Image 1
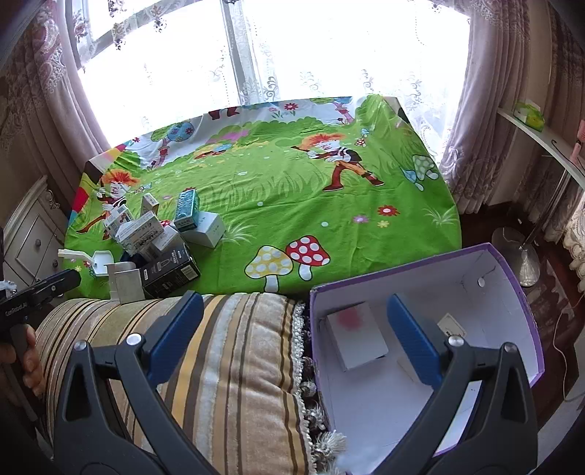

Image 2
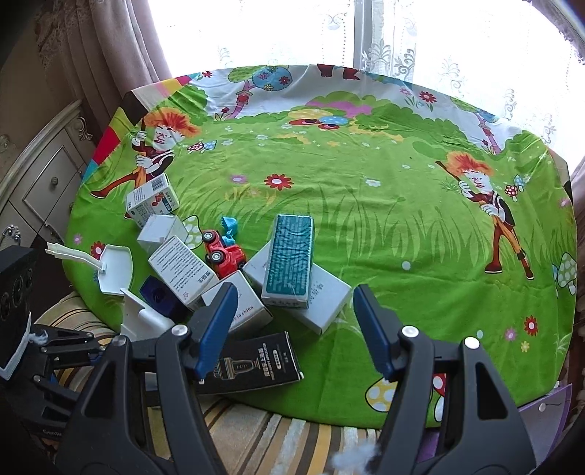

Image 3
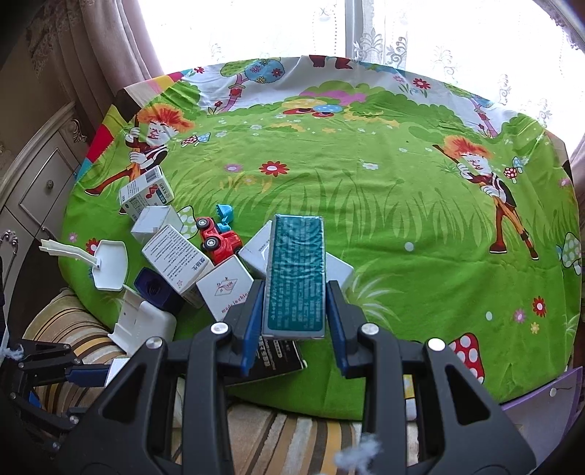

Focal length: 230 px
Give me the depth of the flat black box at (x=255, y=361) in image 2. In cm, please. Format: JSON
{"answer_cm": 13.6}
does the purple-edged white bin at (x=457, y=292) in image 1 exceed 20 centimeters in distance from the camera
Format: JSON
{"answer": true}
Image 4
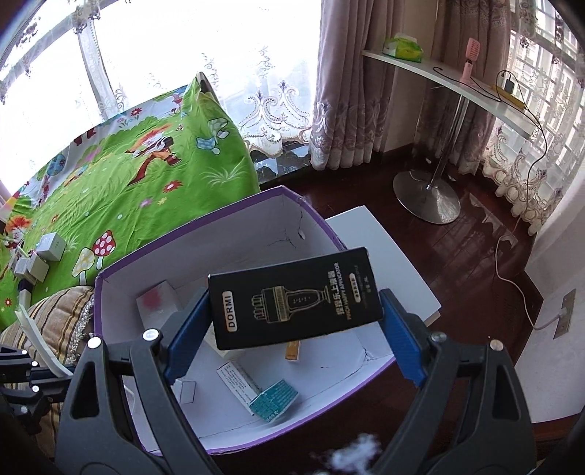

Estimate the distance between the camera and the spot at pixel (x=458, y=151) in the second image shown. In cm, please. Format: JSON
{"answer_cm": 33.9}
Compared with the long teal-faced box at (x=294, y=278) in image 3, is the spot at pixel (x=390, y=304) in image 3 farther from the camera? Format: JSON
{"answer": true}
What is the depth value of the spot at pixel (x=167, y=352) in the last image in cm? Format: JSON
{"answer_cm": 6.1}
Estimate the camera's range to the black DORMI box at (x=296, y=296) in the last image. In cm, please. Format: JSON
{"answer_cm": 10.1}
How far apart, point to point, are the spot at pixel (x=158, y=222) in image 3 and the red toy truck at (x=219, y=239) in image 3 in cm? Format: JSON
{"answer_cm": 7.9}
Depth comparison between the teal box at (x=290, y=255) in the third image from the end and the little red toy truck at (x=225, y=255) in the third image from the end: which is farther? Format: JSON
{"answer": "little red toy truck"}
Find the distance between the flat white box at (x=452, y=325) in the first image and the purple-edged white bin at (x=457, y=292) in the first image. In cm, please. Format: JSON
{"answer_cm": 10.7}
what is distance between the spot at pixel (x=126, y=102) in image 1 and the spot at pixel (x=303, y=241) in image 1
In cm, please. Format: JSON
{"answer_cm": 88.2}
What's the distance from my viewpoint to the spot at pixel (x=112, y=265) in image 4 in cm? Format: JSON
{"answer_cm": 22.0}
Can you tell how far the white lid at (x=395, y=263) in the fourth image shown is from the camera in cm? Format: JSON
{"answer_cm": 33.8}
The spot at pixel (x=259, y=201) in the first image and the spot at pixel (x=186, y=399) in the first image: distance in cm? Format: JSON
{"answer_cm": 32.8}
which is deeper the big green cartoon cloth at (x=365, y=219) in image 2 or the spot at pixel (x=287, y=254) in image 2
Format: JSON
{"answer": "big green cartoon cloth at (x=365, y=219) in image 2"}
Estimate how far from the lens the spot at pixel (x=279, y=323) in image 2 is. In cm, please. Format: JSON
{"answer_cm": 18.8}
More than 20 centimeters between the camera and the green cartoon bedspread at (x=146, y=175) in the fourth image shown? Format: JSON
{"answer": true}
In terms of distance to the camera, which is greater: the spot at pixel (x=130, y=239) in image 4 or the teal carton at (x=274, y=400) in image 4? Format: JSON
{"answer": "spot at pixel (x=130, y=239) in image 4"}
